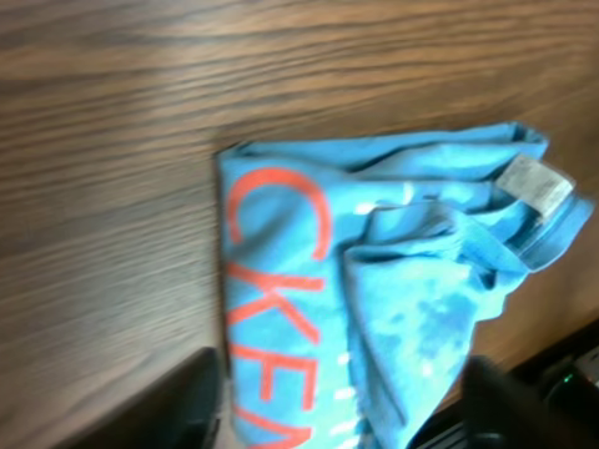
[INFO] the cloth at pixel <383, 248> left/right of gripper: Right.
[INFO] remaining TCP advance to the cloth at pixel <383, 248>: 11 cm.
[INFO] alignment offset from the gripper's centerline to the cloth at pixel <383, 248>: 2 cm to the right, then 3 cm down.
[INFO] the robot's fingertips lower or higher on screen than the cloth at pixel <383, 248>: Lower.
